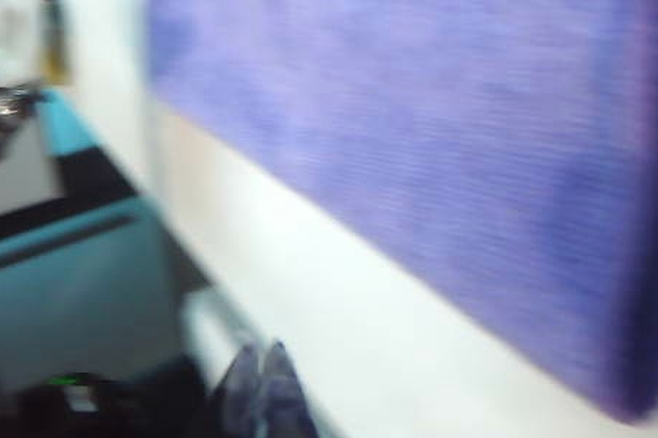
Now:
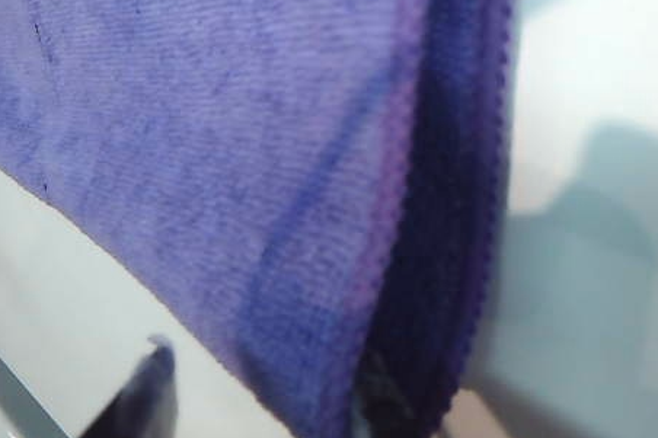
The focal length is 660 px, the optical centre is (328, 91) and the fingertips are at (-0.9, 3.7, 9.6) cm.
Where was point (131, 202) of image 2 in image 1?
[374, 186]
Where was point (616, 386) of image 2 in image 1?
out of view
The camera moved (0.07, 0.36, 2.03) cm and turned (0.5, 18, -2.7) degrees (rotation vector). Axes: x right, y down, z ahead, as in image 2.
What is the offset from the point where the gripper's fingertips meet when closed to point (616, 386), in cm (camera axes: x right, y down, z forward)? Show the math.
Match in image 1: out of view, so can't triangulate
Estimated depth ≈ 9.9 cm
Right of the camera = (x - centre x) × depth / focal length = (616 - 328) × 9.9 / 660 = 4.3 cm
Down from the camera = (y - centre y) × depth / focal length = (386 - 91) × 9.9 / 660 = 4.4 cm
Offset = (right, down, depth) - fingertips = (4.3, 4.4, 9.9) - (-0.9, 3.7, 9.6) = (5.2, 0.7, 0.3) cm
Would the fingertips close on that exact spot? no
